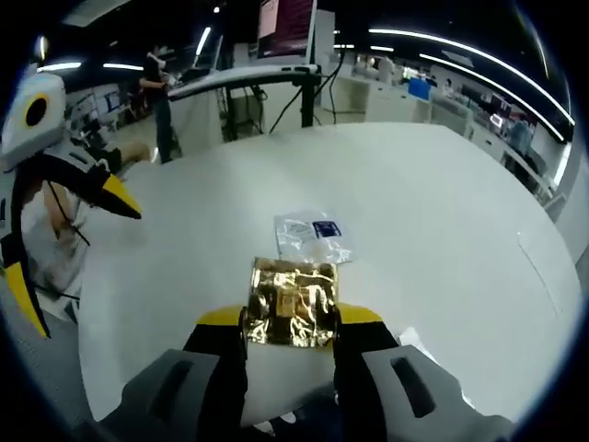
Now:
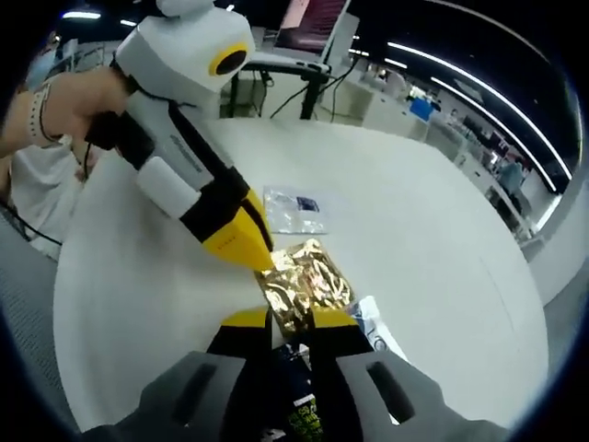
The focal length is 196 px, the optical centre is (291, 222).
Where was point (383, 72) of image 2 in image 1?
[372, 60]
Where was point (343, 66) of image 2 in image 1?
[332, 63]
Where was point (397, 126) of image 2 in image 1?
[399, 112]
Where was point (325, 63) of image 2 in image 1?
[312, 62]
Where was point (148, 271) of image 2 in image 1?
[164, 334]
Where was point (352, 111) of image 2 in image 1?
[353, 106]
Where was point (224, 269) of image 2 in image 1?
hidden
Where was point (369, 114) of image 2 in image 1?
[370, 106]
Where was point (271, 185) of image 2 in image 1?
[284, 214]
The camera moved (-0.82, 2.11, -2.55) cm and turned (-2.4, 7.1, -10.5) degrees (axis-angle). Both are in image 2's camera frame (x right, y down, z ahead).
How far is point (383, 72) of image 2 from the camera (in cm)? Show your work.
Same point in image 1: (372, 60)
Lens distortion: too large to triangulate
Depth by eye ≈ 299.6 cm
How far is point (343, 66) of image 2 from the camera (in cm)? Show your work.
Same point in image 1: (332, 63)
Lens distortion: too large to triangulate
Depth by eye ≈ 254.6 cm
